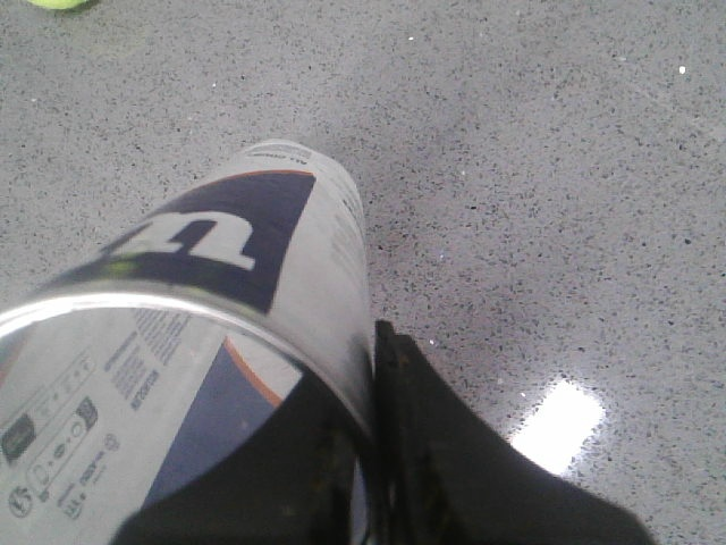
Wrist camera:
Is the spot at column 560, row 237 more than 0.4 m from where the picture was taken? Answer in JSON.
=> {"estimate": false}
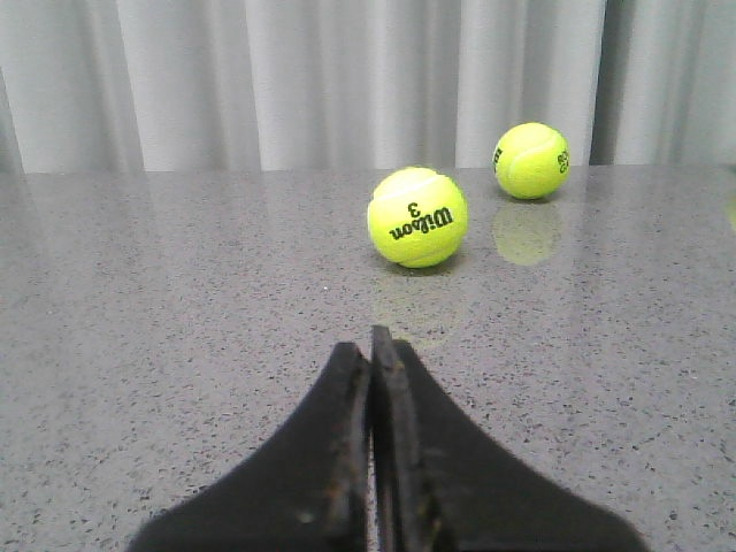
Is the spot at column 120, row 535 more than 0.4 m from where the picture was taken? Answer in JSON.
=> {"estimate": false}
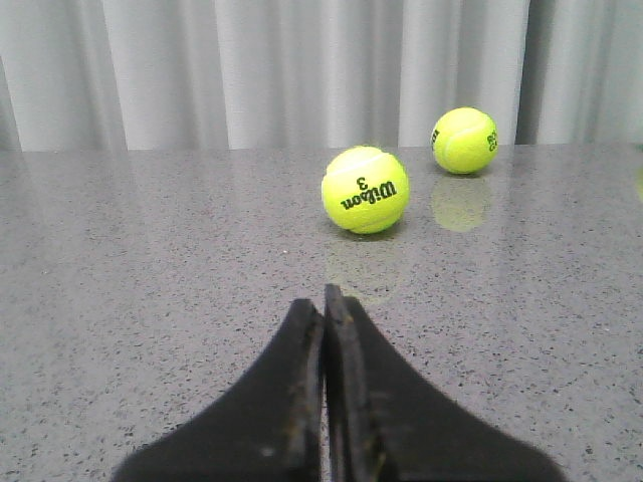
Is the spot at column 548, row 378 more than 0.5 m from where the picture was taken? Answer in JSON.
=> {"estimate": false}
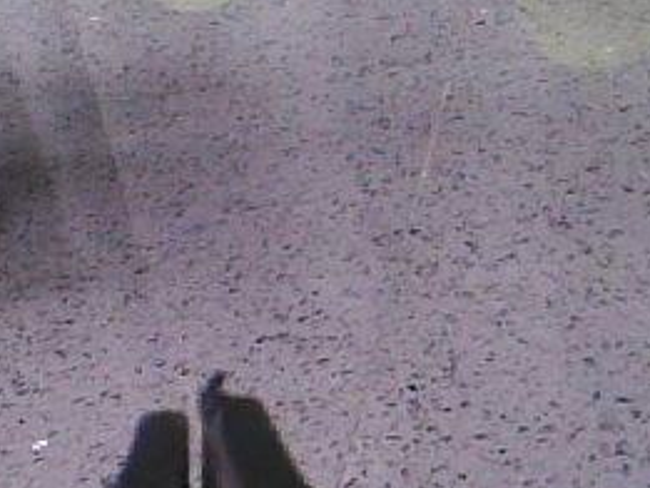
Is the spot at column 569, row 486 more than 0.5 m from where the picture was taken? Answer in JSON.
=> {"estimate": false}
